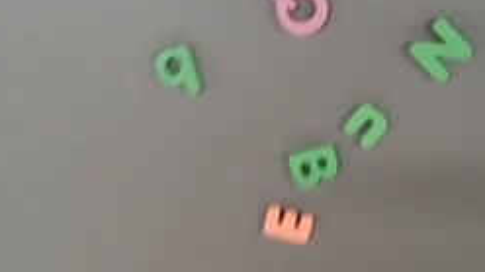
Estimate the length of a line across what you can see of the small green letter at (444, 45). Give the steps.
Real size ≈ 3.2 cm
Opposite edges: (422, 68), (458, 33)
Size in pixels = √((458 − 422)² + (68 − 33)²) = 50 px
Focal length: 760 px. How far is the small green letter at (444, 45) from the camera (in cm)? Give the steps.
Depth = focal length × real size ÷ size in pixels = 760 × 3.2 ÷ 50 = 48.6 cm
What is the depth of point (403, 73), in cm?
49.7
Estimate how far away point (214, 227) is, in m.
0.53
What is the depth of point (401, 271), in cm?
53.8
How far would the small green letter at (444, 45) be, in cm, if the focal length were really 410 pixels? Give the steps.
Depth = focal length × real size ÷ size in pixels = 410 × 3.2 ÷ 50 = 26.2 cm
